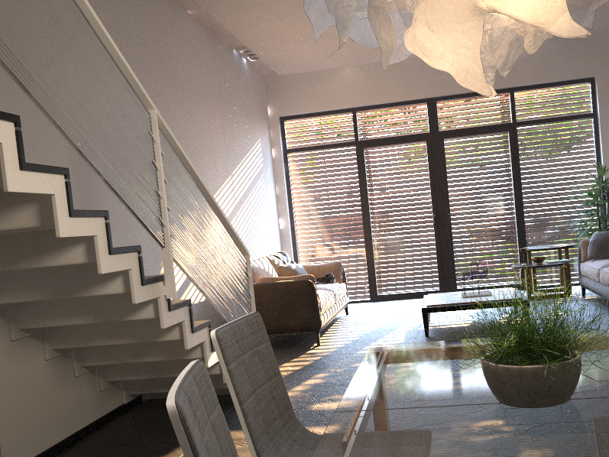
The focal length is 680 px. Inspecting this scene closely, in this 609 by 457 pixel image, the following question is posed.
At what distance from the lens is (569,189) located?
961 centimetres

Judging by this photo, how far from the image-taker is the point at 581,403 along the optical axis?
155 centimetres

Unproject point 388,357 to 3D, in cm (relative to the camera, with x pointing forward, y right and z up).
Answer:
(233, 29, -45)

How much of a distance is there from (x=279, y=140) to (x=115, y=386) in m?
6.02

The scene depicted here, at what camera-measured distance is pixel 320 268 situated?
8779 mm

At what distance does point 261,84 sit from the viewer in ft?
33.0

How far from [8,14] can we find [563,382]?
2.18m

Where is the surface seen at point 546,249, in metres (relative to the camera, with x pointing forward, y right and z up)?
(8.78, 3.19, -0.28)

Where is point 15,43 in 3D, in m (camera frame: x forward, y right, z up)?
(2.48, -1.02, 0.65)

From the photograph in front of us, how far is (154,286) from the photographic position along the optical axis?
3515mm

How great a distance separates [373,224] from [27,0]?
25.9 feet

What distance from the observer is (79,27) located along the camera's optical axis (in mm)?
2947

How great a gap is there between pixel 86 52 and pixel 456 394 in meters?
2.17

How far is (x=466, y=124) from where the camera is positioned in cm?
987

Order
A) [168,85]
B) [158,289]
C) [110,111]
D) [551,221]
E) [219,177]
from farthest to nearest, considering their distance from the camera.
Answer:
[551,221] → [219,177] → [168,85] → [158,289] → [110,111]

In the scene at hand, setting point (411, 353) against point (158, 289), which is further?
point (158, 289)

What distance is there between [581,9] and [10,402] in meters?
3.35

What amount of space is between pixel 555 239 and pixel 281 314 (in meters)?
4.84

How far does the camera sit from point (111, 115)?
124 inches

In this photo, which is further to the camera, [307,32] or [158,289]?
[307,32]

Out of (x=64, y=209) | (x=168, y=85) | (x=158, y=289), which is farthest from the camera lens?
(x=168, y=85)

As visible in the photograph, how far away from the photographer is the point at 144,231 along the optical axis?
5588 mm

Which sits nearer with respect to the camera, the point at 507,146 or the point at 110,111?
the point at 110,111
